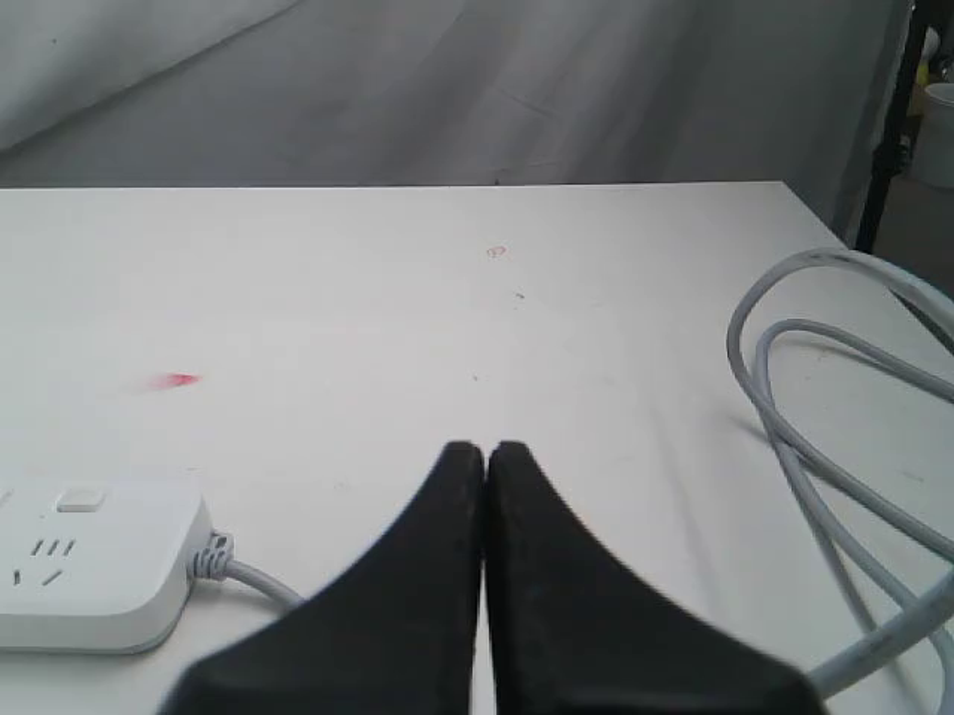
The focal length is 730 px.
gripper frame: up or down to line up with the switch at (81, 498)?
Down.
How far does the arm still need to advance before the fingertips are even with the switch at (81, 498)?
About 17.3cm.
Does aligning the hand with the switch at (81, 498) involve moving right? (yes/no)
No.
